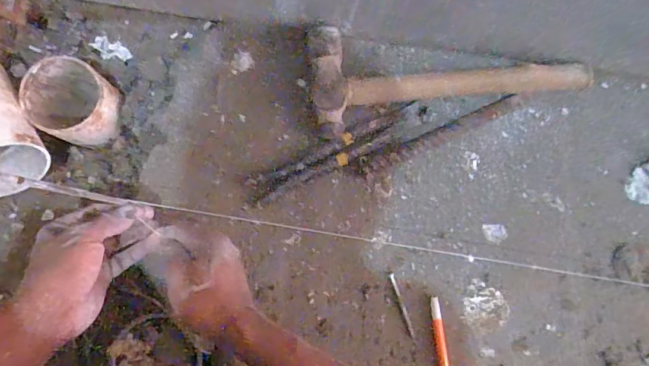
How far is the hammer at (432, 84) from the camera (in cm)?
50.1
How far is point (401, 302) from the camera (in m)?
0.489
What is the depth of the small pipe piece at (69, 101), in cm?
53.2
